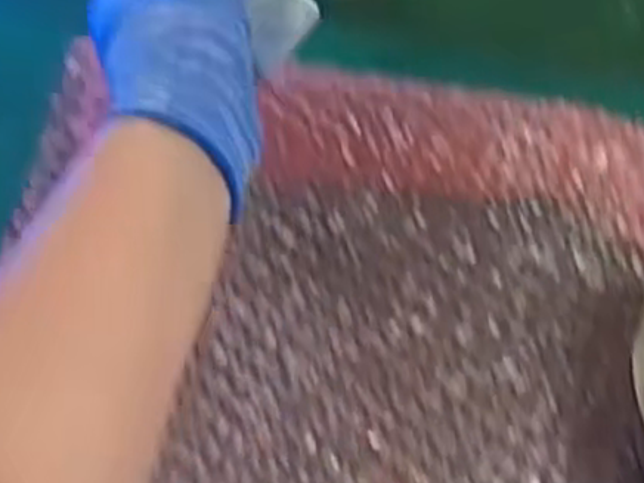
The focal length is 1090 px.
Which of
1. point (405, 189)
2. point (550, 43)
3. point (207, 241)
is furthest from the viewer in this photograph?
point (550, 43)

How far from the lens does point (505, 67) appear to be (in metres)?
0.563

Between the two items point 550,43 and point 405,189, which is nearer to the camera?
point 405,189

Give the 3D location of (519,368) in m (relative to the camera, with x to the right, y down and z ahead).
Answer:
(0.085, 0.055, 0.469)

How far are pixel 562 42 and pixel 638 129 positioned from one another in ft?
0.299

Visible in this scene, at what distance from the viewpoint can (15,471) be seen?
11.56 inches

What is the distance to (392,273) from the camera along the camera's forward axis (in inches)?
19.49

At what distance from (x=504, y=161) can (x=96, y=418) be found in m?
0.247

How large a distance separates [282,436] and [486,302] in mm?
107

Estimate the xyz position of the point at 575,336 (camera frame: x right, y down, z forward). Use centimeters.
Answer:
(11.1, 4.2, 47.4)

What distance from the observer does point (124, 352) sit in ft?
1.081

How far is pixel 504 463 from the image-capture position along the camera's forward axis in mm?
452

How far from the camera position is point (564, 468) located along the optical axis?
449 mm

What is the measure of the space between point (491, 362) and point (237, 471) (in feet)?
0.384

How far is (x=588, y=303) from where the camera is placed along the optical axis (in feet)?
1.576

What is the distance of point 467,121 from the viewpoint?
0.498 m

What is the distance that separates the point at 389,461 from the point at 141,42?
7.75 inches

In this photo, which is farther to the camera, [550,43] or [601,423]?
[550,43]

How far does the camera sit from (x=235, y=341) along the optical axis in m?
0.486

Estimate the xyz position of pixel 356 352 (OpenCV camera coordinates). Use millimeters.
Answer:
(15, 48, 480)

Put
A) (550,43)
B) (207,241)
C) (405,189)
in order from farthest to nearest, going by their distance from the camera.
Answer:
(550,43)
(405,189)
(207,241)

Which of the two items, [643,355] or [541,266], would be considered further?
[541,266]

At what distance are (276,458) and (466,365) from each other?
0.294ft
